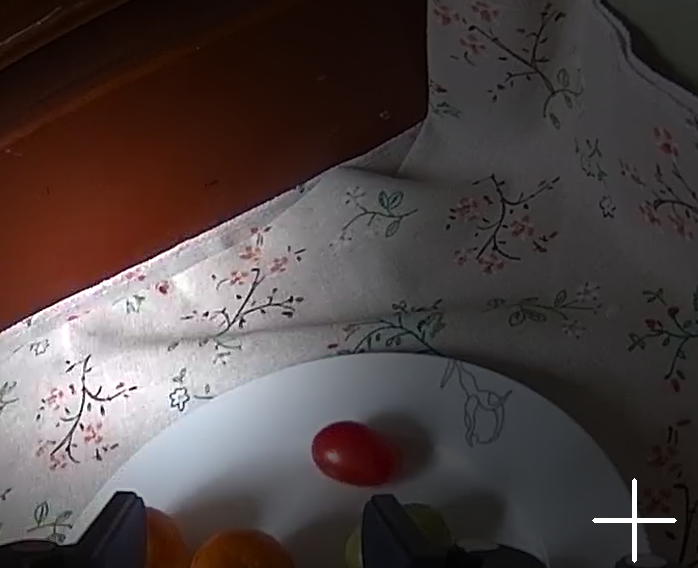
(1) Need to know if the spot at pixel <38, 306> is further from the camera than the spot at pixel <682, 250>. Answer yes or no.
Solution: Yes.
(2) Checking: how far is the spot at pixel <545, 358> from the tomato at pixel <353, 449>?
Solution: 75 mm.
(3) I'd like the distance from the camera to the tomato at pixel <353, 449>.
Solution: 247 mm.
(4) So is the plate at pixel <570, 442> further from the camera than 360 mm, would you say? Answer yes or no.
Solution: No.
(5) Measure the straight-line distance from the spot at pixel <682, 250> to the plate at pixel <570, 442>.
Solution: 82 mm.
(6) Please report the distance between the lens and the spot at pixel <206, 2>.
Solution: 303 mm.
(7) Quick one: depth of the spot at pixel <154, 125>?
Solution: 331 mm.
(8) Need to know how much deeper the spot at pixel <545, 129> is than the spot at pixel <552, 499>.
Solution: 100 mm.
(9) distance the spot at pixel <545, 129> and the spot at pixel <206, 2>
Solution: 152 mm.
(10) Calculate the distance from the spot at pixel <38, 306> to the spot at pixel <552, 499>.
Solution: 270 mm.
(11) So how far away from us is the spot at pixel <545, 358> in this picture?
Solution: 265 mm.
